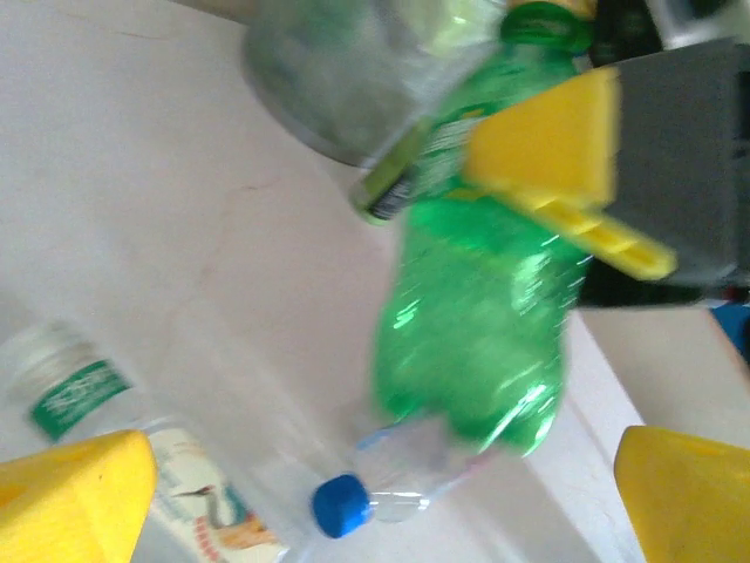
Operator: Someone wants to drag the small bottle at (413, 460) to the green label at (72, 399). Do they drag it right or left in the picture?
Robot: Left
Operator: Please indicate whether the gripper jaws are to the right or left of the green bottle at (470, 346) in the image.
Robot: Left
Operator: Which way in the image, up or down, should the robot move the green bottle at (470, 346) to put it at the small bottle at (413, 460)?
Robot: Down
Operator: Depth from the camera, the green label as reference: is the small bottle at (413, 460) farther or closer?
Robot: Farther
